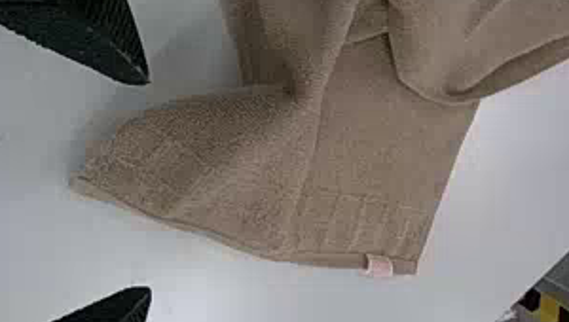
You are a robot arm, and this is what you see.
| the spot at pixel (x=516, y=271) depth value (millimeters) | 532 |
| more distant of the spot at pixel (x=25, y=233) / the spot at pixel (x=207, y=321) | spot at pixel (x=207, y=321) |
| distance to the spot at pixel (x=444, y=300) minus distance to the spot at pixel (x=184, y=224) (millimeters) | 191 |
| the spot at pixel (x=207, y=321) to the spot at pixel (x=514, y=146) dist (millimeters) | 377 |
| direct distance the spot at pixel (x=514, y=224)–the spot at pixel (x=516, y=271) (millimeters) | 84 |
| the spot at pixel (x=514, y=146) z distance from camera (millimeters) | 452 |
